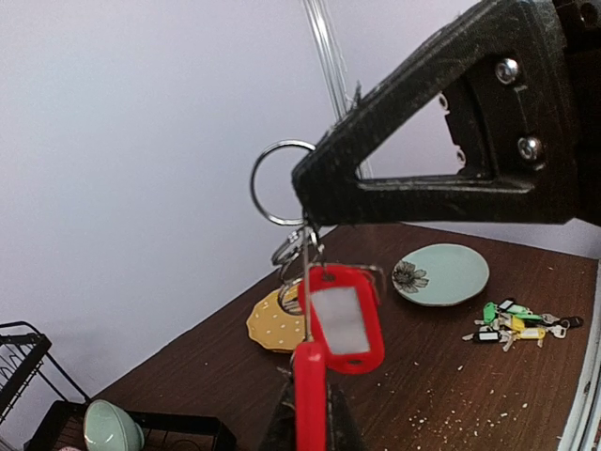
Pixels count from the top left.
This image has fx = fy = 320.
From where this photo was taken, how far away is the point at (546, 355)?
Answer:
35.8 cm
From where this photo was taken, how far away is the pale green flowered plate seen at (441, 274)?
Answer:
59.5 cm
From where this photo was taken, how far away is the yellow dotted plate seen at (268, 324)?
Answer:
60.5 cm
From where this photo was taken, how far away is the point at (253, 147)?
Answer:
71.8 cm
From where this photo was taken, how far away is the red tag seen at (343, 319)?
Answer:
9.0 cm
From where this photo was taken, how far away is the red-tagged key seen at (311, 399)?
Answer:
6.3 cm
